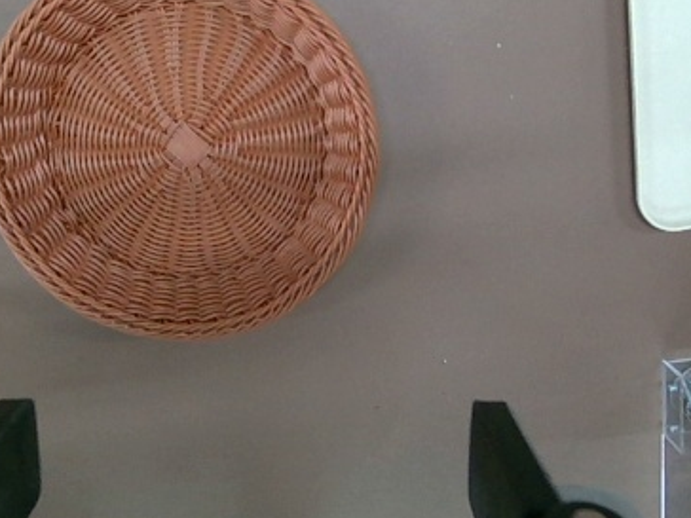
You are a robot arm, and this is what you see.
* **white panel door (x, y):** white panel door not found
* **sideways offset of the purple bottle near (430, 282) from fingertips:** can't see any purple bottle
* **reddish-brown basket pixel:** (179, 141)
